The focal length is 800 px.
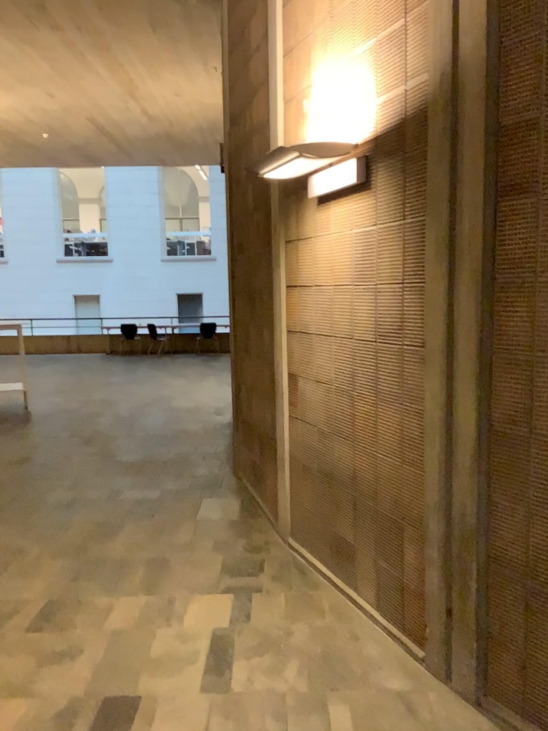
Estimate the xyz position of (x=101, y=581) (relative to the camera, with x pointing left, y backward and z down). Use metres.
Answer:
(0.93, -4.23, 1.15)

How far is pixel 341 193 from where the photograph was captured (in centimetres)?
381

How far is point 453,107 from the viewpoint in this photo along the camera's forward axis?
2.81m

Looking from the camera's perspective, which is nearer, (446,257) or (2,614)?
(446,257)

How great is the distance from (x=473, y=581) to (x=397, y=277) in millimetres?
1243

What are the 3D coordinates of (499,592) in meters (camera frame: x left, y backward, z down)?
(-0.79, -2.77, 0.80)

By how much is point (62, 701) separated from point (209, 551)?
1.77 m

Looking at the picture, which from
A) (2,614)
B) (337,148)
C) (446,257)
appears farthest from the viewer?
(2,614)

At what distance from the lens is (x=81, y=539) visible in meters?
4.91

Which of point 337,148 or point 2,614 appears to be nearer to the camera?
point 337,148

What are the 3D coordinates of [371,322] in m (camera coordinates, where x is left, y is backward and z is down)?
(-0.43, -3.56, -0.19)

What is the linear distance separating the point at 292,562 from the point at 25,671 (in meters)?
1.73

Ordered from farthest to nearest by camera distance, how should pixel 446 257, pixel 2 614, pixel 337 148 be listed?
pixel 2 614, pixel 337 148, pixel 446 257

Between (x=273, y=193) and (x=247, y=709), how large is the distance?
3035 millimetres

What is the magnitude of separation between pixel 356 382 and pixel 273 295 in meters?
1.31

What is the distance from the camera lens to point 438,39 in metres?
2.95

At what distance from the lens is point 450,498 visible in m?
2.95

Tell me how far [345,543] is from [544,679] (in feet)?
4.99

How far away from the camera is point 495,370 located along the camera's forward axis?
2.75 metres

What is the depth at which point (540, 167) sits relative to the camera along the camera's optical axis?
2515 millimetres

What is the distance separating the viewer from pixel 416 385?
10.5 feet

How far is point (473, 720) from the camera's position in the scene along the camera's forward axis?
2795 mm
